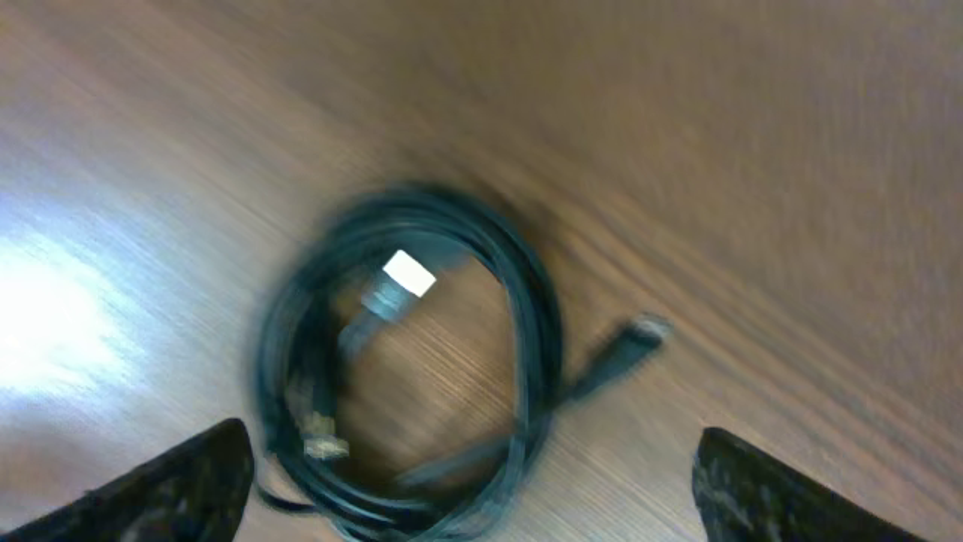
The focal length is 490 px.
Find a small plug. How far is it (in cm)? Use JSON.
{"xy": [653, 325], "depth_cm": 22.1}
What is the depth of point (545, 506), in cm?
21.8
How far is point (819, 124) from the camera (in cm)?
22.2
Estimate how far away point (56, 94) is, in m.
0.263
